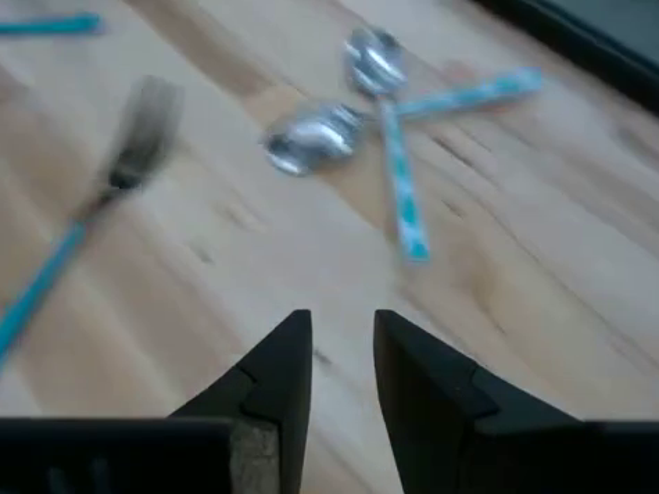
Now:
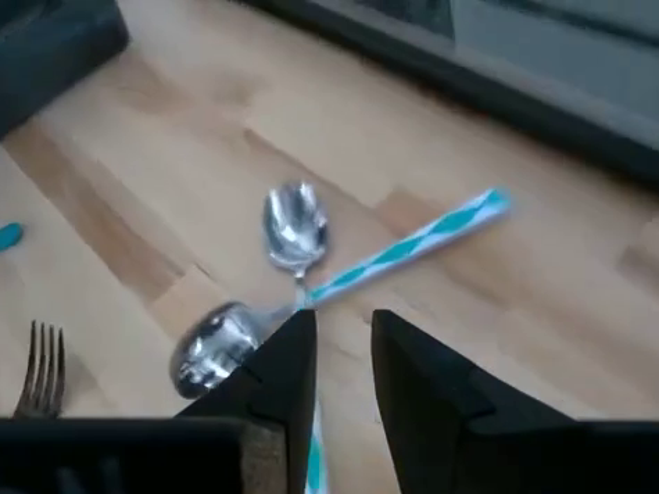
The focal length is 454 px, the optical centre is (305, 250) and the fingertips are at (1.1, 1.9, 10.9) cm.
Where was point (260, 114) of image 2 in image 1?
out of view
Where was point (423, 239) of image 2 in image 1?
[483, 91]
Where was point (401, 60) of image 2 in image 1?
out of view
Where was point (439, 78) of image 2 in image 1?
out of view
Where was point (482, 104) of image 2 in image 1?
[522, 11]
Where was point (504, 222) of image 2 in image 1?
[537, 98]
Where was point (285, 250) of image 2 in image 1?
[372, 75]
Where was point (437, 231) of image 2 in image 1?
[493, 90]
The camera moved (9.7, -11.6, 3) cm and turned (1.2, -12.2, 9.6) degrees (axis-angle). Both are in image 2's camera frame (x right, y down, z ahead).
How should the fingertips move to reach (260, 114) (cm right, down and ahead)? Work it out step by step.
In image 1: out of view, so can't triangulate
Depth by eye ≈ 32.4 cm
Right of the camera = (x - centre x) · depth / focal length = (260 - 305) · 32.4 / 454 = -3.2 cm
Down from the camera = (y - centre y) · depth / focal length = (114 - 250) · 32.4 / 454 = -9.7 cm
Offset = (right, down, depth) - fingertips = (-3.2, -9.7, 32.4) - (1.1, 1.9, 10.9) = (-4.3, -11.6, 21.5) cm
Between the fingers? no
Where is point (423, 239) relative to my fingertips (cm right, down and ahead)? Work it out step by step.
In image 1: (483, 91)
Lens distortion: small
Without the rotation = (483, 91) rotated by (-1.2, 12.2, -9.6) degrees = (571, 46)
Disparity in y = 46 - 239 = -193 px
Pixels from centre = 46 - 250 = -204 px
Depth = (focal length · move down - pixels from centre · move ahead) / disparity = (454 · (-11.6) - (-204) · 3) / (-193) = (-5266.4 - (-612)) / (-193) = -4654.4 / (-193) = 24.1 cm
Right of the camera = (x - centre x) · depth / focal length = (423 - 305) · 24.1 / 454 = 6.3 cm
Down from the camera = (y - centre y) · depth / focal length = (239 - 250) · 24.1 / 454 = -0.6 cm
Offset = (right, down, depth) - fingertips = (6.3, -0.6, 24.1) - (1.1, 1.9, 10.9) = (5.2, -2.5, 13.2) cm
Between the fingers? no
